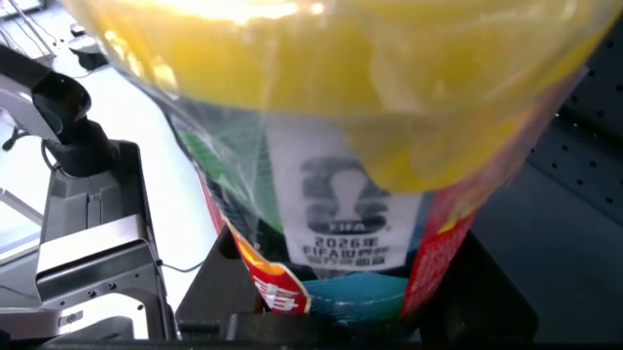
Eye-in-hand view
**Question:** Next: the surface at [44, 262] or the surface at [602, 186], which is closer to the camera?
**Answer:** The surface at [602, 186]

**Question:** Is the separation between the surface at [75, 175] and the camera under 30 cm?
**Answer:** No

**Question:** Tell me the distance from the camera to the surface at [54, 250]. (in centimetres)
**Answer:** Approx. 44.4 cm

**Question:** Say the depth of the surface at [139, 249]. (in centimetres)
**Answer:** Approx. 46.1 cm

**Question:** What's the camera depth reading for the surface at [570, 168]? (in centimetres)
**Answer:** Approx. 29.2 cm

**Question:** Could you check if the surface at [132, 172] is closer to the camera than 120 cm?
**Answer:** Yes

